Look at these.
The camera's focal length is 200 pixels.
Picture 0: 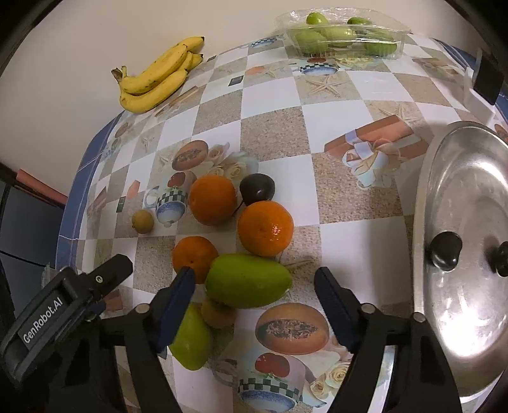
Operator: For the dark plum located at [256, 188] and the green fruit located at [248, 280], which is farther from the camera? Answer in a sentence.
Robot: The dark plum, it's more distant.
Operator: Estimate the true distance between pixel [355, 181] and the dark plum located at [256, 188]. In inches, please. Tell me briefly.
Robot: Best guess: 3.0 inches.
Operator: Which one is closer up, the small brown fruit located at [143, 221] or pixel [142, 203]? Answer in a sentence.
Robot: The small brown fruit located at [143, 221] is in front.
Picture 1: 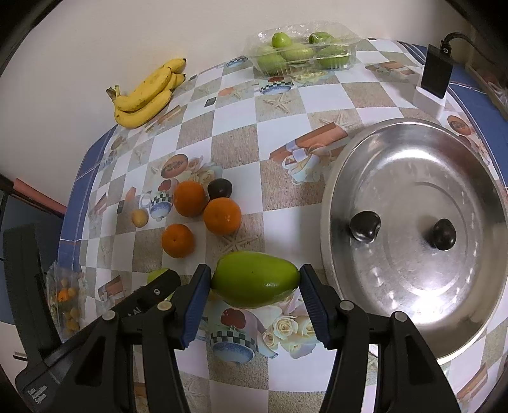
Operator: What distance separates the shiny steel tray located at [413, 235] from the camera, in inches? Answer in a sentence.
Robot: It's 5.4 inches away.
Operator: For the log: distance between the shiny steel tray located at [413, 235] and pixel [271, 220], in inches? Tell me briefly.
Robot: About 5.6 inches apart.
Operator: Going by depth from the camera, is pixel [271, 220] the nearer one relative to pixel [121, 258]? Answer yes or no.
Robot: Yes.
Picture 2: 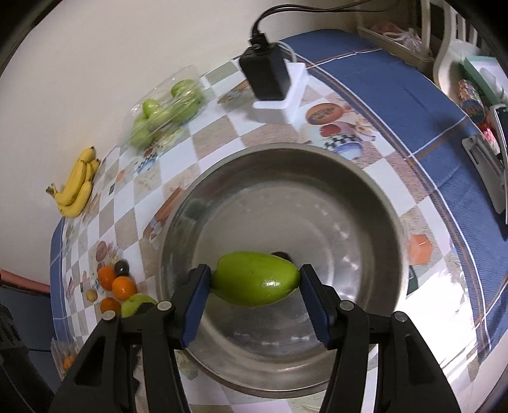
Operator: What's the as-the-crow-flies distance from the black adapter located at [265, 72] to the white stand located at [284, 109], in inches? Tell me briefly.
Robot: Best guess: 2.1 inches.
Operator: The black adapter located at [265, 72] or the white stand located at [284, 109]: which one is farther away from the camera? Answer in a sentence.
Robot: That's the white stand.
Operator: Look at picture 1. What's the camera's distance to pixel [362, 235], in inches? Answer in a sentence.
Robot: It's about 5.6 inches away.
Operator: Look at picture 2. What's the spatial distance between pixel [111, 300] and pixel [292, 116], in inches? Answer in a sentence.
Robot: That's roughly 14.7 inches.
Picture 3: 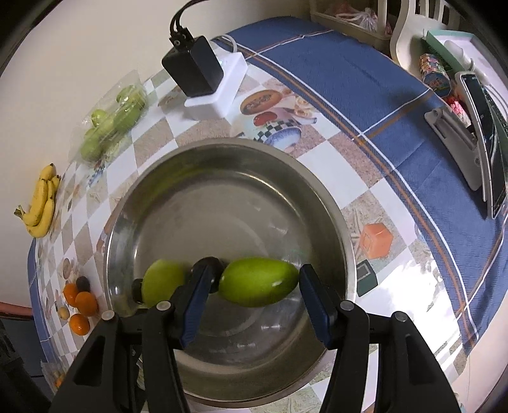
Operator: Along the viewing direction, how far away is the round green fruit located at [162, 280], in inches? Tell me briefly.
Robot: Approximately 5.5 inches.
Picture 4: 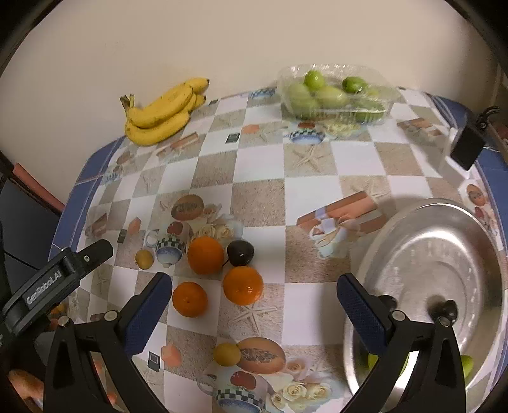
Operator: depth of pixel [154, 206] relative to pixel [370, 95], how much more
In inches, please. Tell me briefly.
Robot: 3.1 inches more distance.
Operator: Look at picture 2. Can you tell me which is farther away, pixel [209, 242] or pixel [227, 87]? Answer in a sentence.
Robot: Pixel [227, 87] is further away.
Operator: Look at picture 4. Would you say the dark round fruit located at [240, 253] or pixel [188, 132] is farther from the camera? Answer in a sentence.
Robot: Pixel [188, 132] is further away.
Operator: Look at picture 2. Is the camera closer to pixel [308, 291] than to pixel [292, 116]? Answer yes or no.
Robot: Yes.
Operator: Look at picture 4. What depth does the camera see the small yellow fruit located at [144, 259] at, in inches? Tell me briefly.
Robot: Maybe 8.5 inches.
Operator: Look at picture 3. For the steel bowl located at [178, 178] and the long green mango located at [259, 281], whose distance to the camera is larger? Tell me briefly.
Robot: Probably the steel bowl.
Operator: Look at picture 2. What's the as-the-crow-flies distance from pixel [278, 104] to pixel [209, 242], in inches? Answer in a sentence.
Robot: That's roughly 7.1 inches.
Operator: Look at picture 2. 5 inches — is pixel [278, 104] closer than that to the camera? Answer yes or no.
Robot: No.
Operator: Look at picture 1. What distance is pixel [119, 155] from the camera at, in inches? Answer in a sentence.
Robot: Pixel [119, 155] sits about 14.1 inches away.
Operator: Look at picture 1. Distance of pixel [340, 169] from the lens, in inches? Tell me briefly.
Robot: 5.8 inches.
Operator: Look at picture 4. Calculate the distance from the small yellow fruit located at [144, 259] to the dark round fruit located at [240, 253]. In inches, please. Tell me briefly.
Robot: About 5.1 inches.
